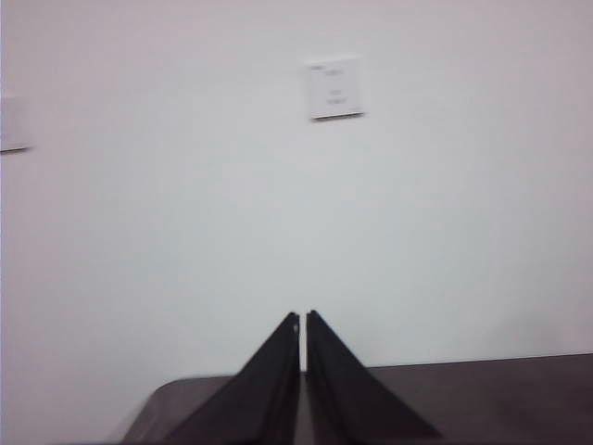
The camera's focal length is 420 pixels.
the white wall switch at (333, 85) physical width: 9 cm
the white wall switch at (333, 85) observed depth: 75 cm
